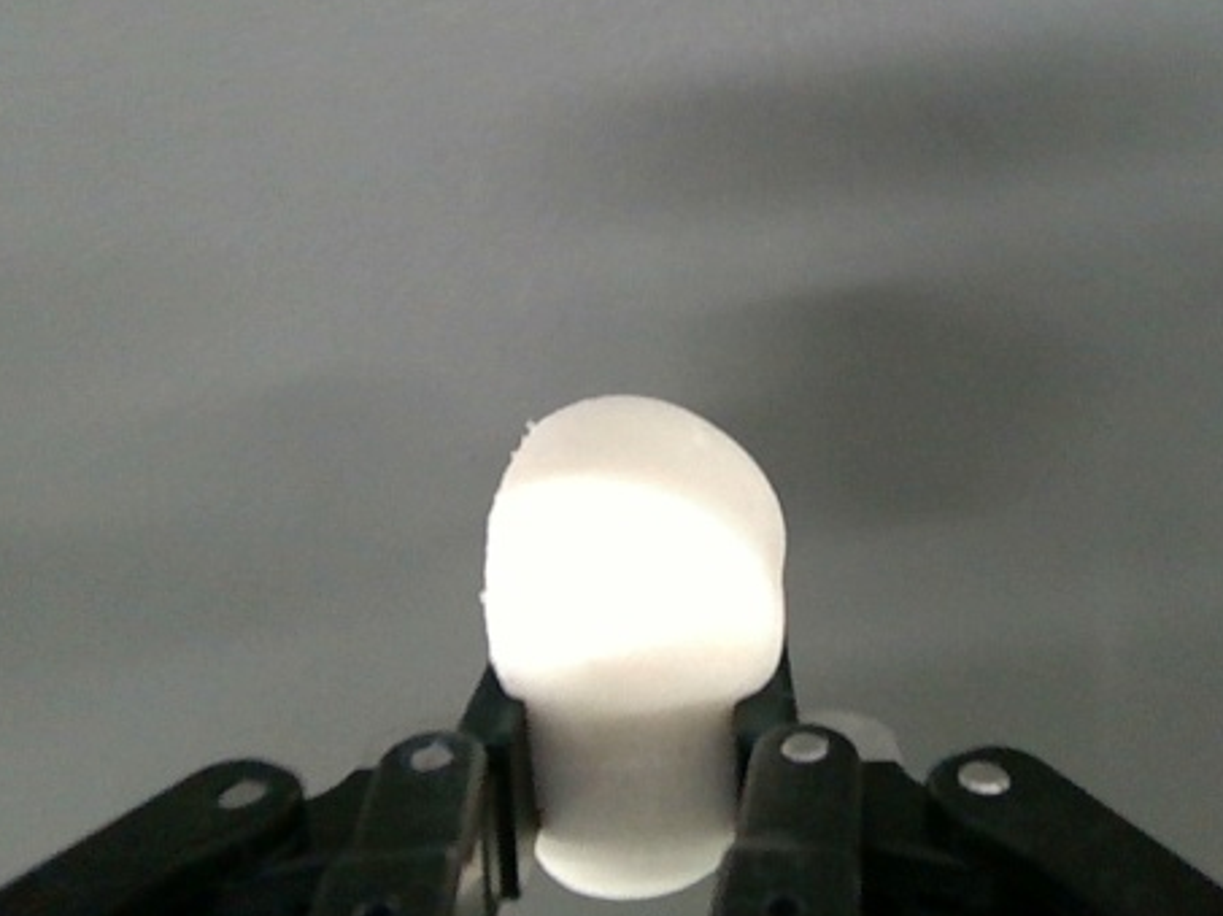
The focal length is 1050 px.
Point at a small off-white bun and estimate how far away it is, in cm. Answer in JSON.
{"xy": [635, 525], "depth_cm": 12.7}
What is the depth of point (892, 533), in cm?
29.2
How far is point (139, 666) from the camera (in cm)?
30.3
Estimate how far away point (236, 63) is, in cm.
24.2
